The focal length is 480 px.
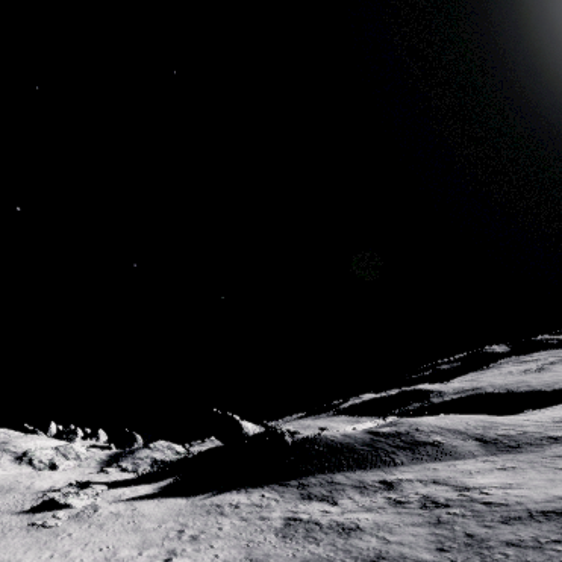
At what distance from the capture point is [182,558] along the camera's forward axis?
16.4 meters

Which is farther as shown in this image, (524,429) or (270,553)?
(524,429)

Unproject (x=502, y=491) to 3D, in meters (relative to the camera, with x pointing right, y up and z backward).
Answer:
(8.98, -8.68, -18.85)

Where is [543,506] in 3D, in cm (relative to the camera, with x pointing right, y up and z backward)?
(902, -789, -1595)

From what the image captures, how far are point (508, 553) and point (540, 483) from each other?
7484mm

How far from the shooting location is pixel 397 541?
1545 centimetres

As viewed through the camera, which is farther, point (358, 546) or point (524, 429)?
point (524, 429)

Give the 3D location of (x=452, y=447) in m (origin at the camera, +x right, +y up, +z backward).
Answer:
(10.24, -10.20, -28.12)

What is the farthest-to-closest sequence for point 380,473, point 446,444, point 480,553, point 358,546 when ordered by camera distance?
point 446,444 → point 380,473 → point 358,546 → point 480,553

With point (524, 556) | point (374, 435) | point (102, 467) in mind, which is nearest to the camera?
point (524, 556)

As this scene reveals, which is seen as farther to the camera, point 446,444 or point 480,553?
point 446,444

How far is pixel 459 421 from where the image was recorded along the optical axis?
115 ft

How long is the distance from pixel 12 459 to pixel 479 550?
3745 cm

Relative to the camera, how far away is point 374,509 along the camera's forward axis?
20.1m

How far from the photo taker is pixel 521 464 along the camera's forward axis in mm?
22776

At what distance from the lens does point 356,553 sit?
582 inches

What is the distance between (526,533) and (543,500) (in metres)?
3.51

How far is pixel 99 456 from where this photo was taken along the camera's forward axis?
138 ft

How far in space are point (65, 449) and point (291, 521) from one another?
93.7 feet

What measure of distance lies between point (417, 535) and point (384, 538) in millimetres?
1146

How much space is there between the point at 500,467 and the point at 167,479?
21.7 metres

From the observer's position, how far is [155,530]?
20.4 m

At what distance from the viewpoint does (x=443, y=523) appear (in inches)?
658
